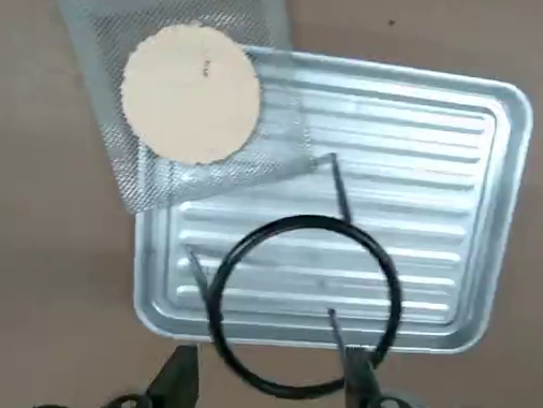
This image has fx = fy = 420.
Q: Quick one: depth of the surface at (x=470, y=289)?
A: About 30.4 centimetres from the camera.
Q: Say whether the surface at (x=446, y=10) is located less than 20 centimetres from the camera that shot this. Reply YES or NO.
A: NO
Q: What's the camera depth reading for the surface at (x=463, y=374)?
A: About 32.0 centimetres.
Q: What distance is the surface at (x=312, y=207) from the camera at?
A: That's 29.2 centimetres.
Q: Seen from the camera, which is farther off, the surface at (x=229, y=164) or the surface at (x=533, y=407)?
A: That's the surface at (x=533, y=407).
